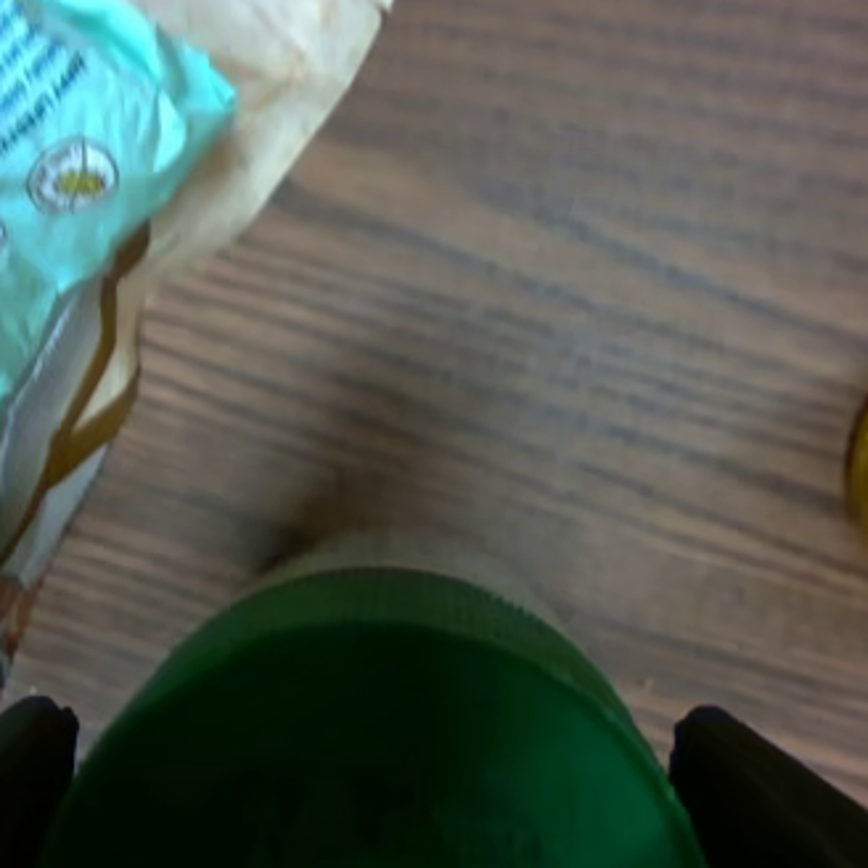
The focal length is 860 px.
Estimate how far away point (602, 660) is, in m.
0.162
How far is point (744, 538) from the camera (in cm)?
16.1
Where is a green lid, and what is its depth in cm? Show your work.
Location: (374, 755)
Endpoints: (102, 739), (645, 741)
Span in pixels = √((645 − 102)² + (741 − 739)²) = 543 px
Real span ≈ 4.7 cm
Distance = focal length × real span / span in pixels = 860 × 4.7 / 543 = 7.4 cm
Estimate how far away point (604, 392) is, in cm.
16.3
